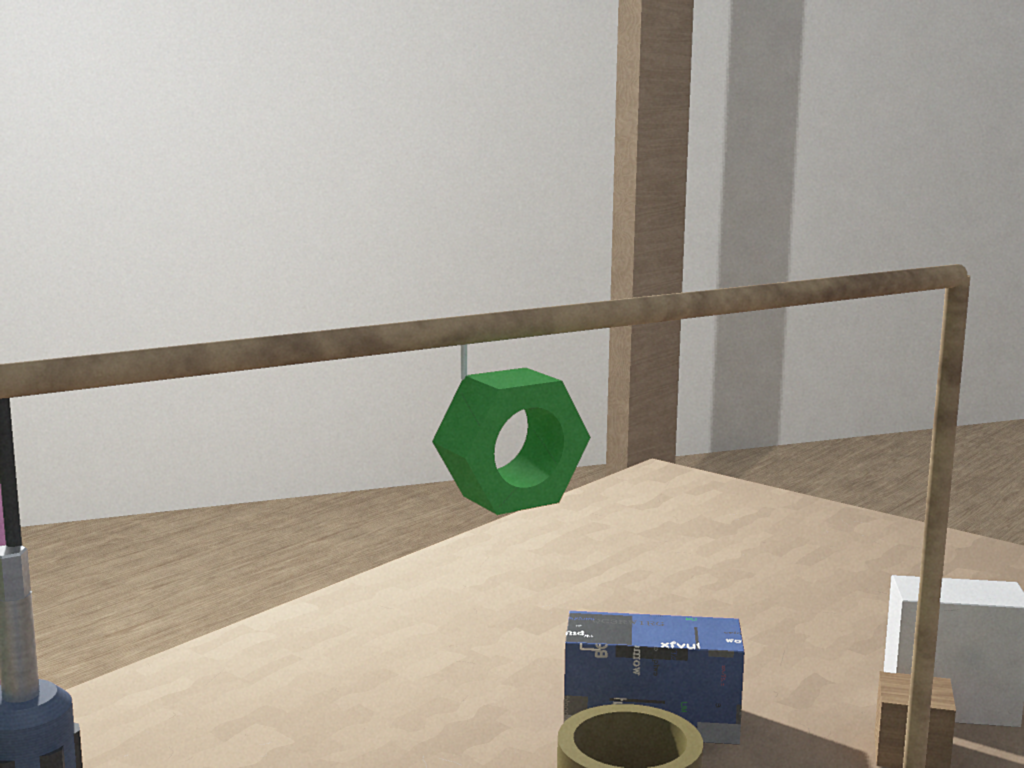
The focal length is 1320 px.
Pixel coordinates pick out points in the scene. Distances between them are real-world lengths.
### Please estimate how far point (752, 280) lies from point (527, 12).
1.01 meters.

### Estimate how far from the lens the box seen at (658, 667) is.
0.96 meters.

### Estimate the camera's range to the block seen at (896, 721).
0.93 meters.

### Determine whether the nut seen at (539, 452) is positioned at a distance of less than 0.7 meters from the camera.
Yes.

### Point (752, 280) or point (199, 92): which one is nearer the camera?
Point (199, 92).

